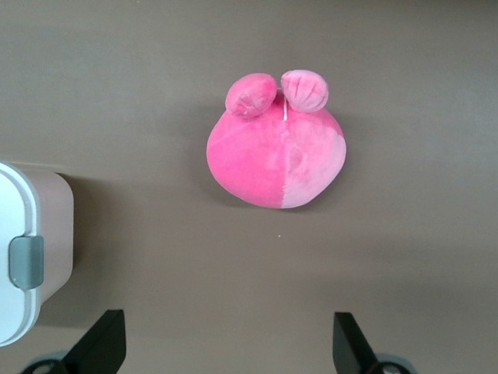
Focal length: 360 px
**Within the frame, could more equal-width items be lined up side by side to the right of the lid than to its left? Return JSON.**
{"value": "yes"}

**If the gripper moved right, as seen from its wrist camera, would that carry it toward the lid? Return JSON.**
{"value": "no"}

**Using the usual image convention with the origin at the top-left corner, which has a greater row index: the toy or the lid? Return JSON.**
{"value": "the lid"}

